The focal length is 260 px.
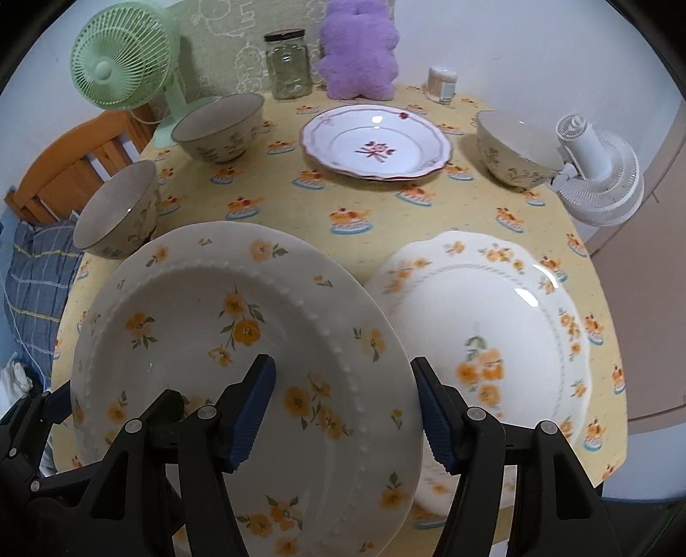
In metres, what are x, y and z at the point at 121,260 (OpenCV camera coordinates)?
(-0.270, -0.040, 0.240)

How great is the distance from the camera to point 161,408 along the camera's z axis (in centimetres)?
9.9

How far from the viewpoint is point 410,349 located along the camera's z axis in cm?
18.5

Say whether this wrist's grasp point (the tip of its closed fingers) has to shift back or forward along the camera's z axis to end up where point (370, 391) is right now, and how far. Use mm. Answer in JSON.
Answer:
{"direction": "back", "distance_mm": 33}

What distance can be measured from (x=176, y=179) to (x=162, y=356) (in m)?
0.293

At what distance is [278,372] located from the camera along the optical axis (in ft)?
0.398

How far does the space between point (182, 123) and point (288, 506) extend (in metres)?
0.417

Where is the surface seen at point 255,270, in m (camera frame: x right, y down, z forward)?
(-0.038, -0.010, 0.114)

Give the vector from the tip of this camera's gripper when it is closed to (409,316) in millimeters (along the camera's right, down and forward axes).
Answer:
(50, -19, 64)

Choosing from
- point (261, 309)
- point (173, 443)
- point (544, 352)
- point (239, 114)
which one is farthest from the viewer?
point (239, 114)

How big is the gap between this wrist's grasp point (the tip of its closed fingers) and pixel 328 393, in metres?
0.024

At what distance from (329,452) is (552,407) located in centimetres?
19.7

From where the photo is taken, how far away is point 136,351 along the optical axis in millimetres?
121

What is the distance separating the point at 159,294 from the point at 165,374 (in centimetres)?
4.7

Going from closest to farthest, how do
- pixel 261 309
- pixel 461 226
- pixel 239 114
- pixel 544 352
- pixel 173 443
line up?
pixel 173 443
pixel 261 309
pixel 544 352
pixel 461 226
pixel 239 114

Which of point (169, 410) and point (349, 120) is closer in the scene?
point (169, 410)

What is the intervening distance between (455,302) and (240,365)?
164 millimetres

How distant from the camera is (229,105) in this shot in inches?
11.04

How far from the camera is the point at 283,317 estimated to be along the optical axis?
4.59 inches

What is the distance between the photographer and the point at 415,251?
0.194 meters

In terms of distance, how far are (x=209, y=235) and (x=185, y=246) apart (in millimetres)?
15

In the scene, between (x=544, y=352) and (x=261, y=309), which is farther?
(x=544, y=352)

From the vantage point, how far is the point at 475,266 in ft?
0.667

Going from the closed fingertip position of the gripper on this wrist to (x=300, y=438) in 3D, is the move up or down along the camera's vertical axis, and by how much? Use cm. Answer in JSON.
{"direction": "down", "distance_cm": 3.2}

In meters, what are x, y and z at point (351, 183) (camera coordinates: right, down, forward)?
(0.012, -0.122, 0.274)

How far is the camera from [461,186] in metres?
0.274
